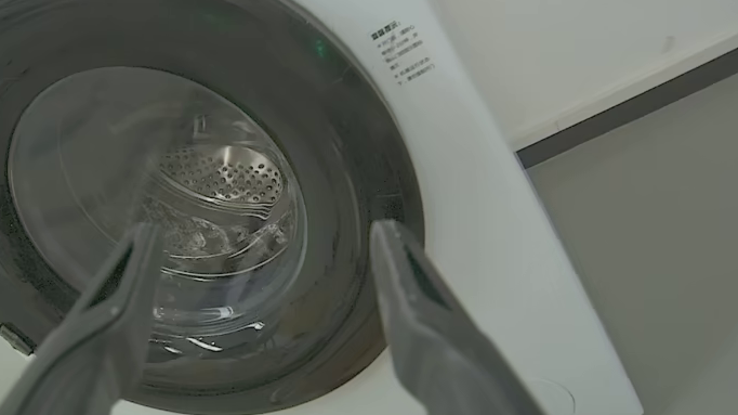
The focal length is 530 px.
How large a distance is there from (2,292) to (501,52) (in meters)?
0.891

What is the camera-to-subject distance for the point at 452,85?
428 millimetres

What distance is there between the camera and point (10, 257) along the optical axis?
0.507 metres

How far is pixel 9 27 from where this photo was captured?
1.204 feet

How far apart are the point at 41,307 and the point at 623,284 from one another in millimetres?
760

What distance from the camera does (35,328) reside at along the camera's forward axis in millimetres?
538

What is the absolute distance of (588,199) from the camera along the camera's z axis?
3.258ft

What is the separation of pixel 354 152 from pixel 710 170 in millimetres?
709

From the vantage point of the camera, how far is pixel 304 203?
18.82 inches

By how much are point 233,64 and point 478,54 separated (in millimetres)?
724

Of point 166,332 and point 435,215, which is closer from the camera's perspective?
point 435,215

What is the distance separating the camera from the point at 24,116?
1.442 ft

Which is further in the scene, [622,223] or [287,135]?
[622,223]

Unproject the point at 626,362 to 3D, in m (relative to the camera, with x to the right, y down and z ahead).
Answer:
(0.307, 0.189, 0.724)

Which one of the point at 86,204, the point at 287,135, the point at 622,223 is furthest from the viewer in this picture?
the point at 622,223

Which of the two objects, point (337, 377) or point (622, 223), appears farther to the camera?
point (622, 223)

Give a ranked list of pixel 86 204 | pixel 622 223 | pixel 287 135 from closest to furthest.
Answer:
1. pixel 287 135
2. pixel 86 204
3. pixel 622 223

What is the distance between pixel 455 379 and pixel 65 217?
0.570 metres

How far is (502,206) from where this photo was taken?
0.485 meters

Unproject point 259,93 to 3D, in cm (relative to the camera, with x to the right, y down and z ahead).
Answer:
(-8.5, -8.8, 40.8)

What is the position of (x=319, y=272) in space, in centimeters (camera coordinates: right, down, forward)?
(-4.8, 6.2, 51.4)

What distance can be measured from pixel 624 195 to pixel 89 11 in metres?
0.855

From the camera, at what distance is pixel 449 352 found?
0.083 m
